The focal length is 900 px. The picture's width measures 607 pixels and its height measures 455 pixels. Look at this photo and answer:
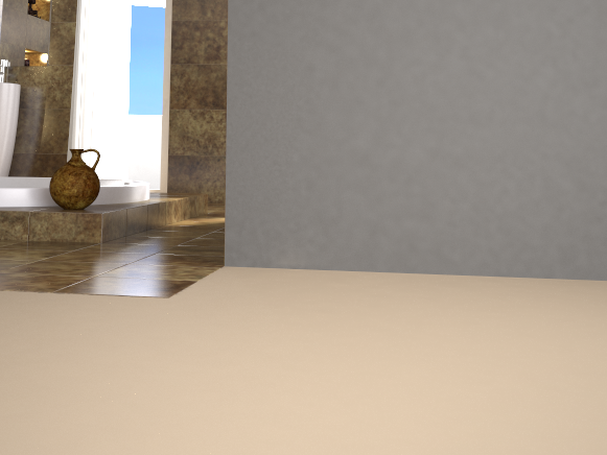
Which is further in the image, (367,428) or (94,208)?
(94,208)

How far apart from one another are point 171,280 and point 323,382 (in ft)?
4.20

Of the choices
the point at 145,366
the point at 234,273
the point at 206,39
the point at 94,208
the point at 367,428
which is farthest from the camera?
the point at 206,39

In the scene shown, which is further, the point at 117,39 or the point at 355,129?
the point at 117,39

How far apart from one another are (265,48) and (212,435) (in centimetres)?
203

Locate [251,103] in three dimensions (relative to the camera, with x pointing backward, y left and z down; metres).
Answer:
(-3.25, 0.18, -0.43)

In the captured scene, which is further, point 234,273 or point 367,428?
point 234,273

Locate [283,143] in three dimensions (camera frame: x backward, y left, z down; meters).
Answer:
(-3.24, 0.07, -0.29)

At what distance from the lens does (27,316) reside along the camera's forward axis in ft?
7.43

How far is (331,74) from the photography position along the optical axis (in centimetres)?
320

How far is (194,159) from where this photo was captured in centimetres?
719

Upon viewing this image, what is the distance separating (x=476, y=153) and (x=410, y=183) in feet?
0.81

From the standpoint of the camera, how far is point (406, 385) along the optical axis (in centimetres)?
172

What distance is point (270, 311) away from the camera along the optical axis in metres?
2.42

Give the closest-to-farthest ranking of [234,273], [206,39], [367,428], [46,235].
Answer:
[367,428], [234,273], [46,235], [206,39]

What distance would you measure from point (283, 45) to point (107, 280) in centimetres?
101

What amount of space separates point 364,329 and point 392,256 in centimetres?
103

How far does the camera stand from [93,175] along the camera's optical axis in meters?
4.17

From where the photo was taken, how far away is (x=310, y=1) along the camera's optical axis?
10.5 feet

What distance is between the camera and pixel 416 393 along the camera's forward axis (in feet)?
5.46

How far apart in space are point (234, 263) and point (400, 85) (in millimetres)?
847

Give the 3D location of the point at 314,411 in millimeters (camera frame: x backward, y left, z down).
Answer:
(-1540, -14, 271)

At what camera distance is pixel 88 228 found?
4.00m
